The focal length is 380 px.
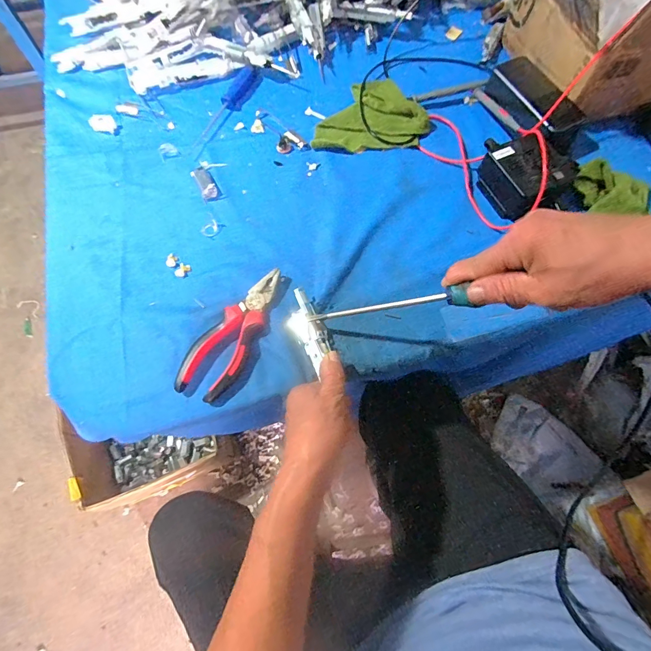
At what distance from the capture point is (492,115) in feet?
1.67

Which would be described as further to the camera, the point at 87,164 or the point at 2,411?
the point at 2,411

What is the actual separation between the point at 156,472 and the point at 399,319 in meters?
0.79

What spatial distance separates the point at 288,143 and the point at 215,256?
0.19m

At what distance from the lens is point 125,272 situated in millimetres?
442

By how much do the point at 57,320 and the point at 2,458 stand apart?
0.84 metres

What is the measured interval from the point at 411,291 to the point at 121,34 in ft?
1.91

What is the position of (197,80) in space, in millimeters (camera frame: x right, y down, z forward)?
(-191, -364, 558)

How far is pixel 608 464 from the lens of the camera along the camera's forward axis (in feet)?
2.91

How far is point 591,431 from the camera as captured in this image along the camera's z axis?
2.989 ft

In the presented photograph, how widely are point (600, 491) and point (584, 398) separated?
219mm

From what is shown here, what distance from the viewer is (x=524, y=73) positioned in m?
0.50

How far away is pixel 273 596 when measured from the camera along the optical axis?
26.1 cm

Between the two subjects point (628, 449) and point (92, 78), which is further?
point (628, 449)

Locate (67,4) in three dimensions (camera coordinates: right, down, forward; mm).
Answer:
(-431, -537, 627)

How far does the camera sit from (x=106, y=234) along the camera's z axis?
0.47 meters

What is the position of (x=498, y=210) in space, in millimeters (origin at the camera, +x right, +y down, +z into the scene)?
(211, -141, 460)

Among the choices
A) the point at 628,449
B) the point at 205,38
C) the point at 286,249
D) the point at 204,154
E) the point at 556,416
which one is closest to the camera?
the point at 286,249

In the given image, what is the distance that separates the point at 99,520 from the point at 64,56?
0.96 metres

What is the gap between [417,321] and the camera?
1.344 ft

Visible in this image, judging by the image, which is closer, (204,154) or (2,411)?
(204,154)

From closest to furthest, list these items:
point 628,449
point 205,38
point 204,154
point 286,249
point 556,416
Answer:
1. point 286,249
2. point 204,154
3. point 205,38
4. point 628,449
5. point 556,416

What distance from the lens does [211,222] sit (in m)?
0.46
